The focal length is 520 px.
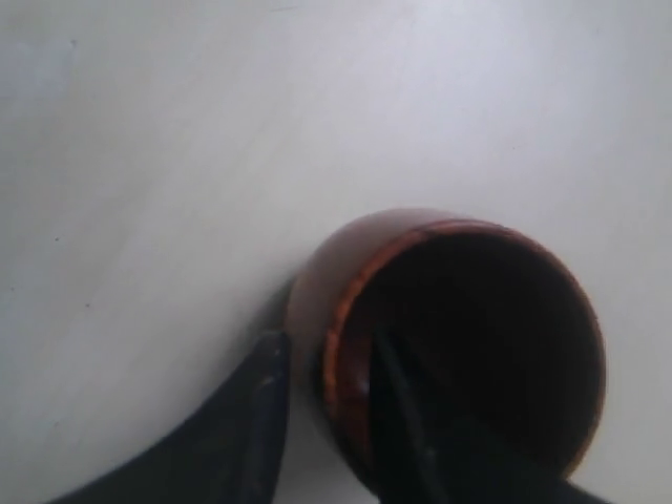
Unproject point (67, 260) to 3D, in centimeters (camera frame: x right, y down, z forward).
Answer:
(-8.6, 1.0, 16.8)

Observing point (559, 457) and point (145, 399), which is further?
point (145, 399)

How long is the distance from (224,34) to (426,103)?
80 millimetres

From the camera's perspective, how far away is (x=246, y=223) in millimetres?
182

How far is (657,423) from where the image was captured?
211 millimetres

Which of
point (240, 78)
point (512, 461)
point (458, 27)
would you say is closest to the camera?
point (512, 461)

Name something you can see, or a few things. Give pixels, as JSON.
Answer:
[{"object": "wooden cup", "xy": [316, 305]}]

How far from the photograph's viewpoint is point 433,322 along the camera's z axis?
6.72 inches

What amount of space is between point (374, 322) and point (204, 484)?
0.119 meters

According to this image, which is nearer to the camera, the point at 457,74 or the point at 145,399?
the point at 145,399

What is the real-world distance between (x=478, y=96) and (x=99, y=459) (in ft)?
0.613

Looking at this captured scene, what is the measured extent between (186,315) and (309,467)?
67 mm

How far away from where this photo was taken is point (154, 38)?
18.1cm

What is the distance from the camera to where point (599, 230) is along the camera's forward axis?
0.701ft

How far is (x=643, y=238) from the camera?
21.8 centimetres

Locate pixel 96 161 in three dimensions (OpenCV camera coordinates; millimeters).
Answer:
(-79, -23, 173)

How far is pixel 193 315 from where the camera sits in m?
0.175

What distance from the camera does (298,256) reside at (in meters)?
0.185
